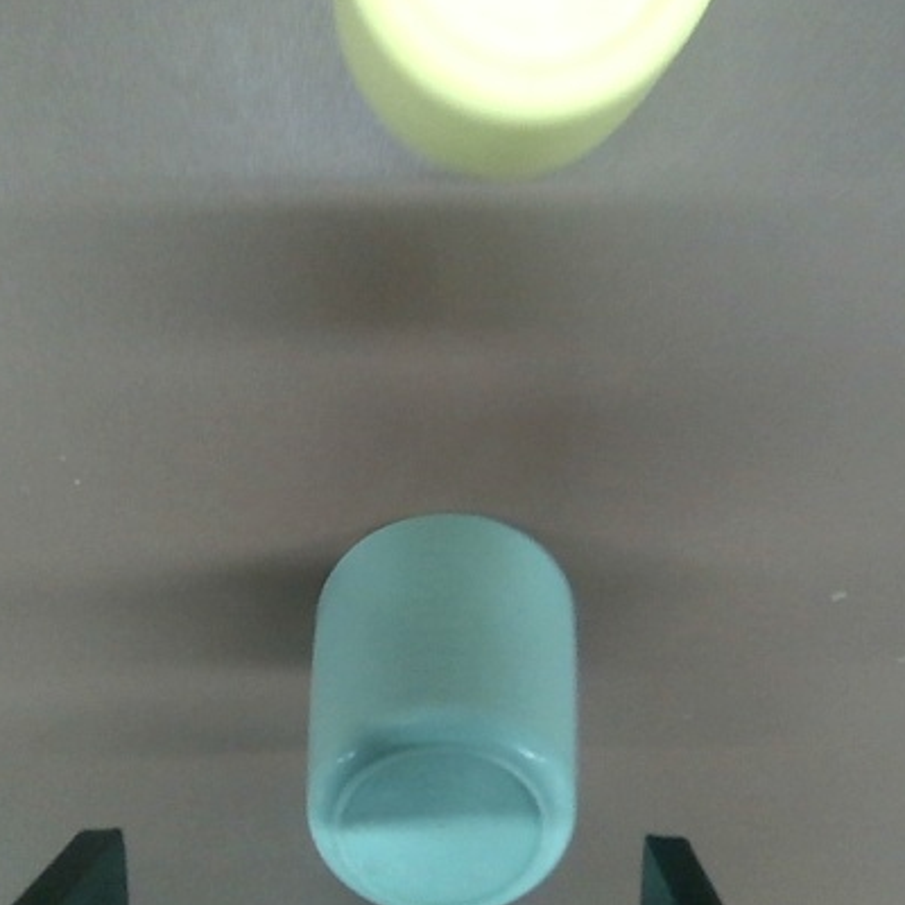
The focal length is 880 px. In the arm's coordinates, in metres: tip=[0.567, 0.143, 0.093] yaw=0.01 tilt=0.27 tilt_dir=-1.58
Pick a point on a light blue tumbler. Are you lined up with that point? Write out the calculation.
Light blue tumbler: pixel (442, 682)
Going straight down, the gripper lands at: (397, 800)
Gap right in the image ~ 0.010 m
Gap up in the image ~ 0.020 m
Image right, in the arm's axes = (cos(yaw), sin(yaw)) = (cos(0.01), sin(0.01)) = (1.000, 0.010)
Image up, in the arm's axes = (-sin(yaw), cos(yaw)) = (-0.010, 1.000)
Move = gap right * image right + gap up * image up = 0.010 * (1.000, 0.010) + 0.020 * (-0.010, 1.000) = (0.010, 0.020) m
New position = tip + move = (0.567, 0.143) + (0.010, 0.020) = (0.577, 0.163) m
Distance to move = sqrt(0.010**2 + 0.020**2) = 0.022 m
Lined up (within 0.02 m)? 0.022 >= 0.02, so no
